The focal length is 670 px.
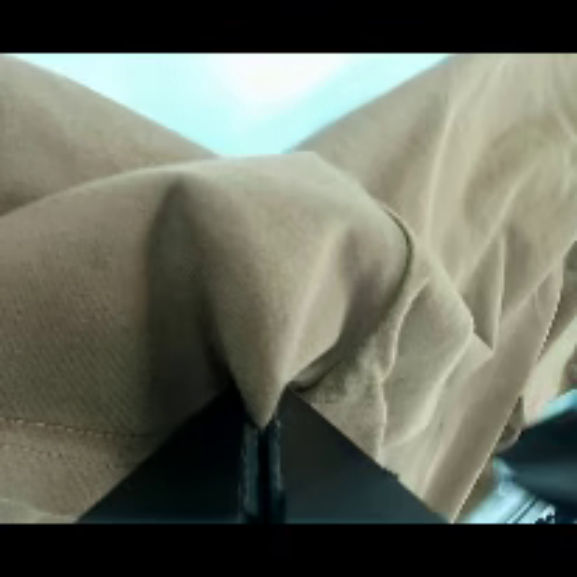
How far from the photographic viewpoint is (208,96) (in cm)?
19.3

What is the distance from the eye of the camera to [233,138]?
204 millimetres

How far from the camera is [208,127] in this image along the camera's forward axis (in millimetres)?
196

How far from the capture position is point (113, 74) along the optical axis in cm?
16.9

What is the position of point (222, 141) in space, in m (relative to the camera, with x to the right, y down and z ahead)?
(-0.020, -0.044, 0.201)

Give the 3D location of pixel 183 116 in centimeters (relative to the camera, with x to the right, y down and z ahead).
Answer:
(-2.9, -4.8, 18.8)

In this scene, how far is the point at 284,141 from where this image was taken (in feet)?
0.72

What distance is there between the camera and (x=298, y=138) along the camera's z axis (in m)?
0.23

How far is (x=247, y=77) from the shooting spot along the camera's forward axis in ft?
0.66

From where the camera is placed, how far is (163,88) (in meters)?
0.18

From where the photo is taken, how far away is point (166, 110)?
0.18 meters
